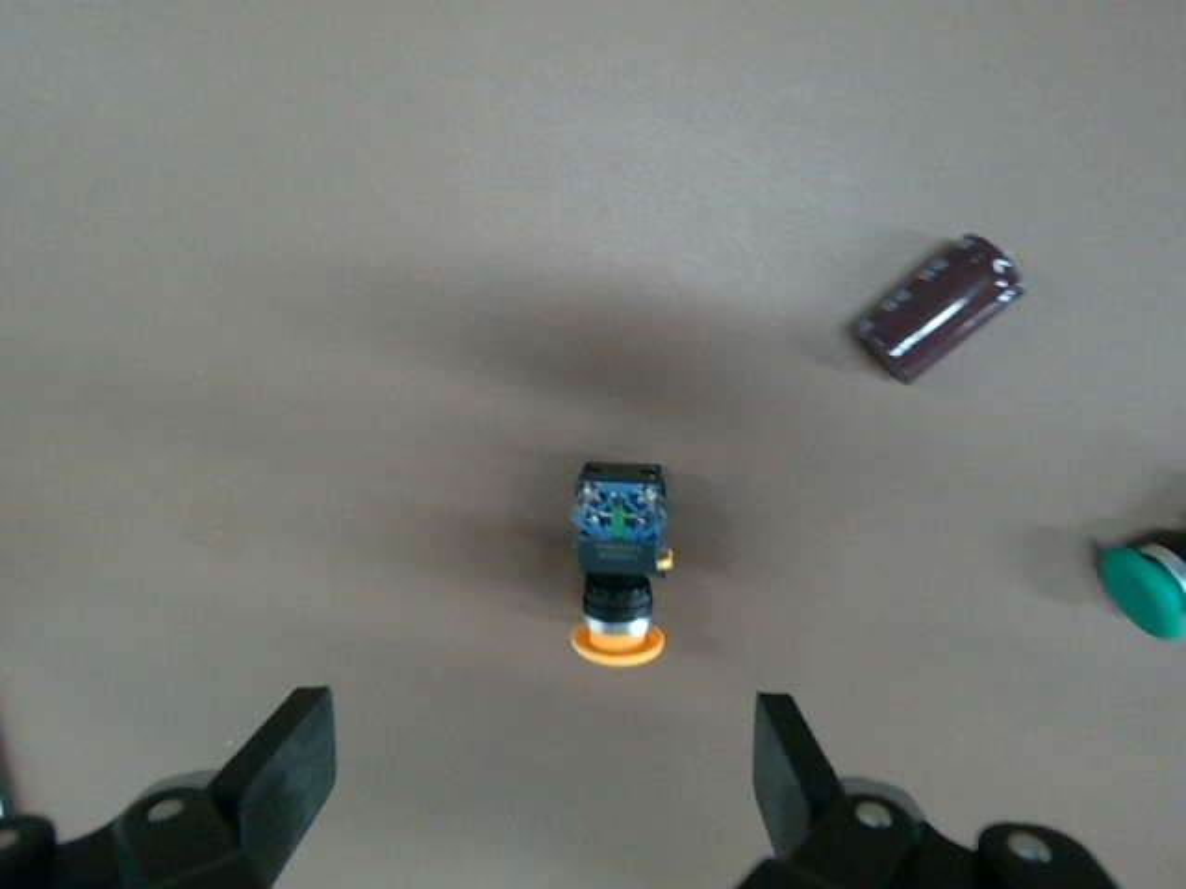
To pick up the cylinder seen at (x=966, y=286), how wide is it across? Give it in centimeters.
3.0
